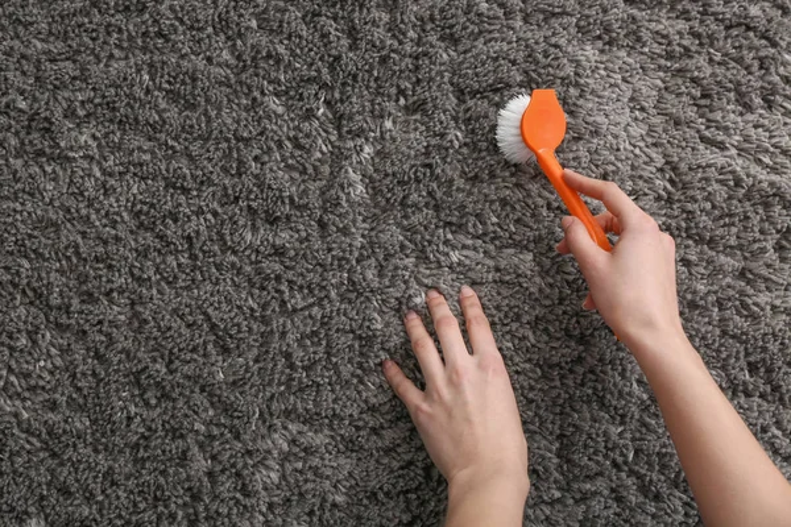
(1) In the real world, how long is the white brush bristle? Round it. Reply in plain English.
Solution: It comes to about 6 cm.
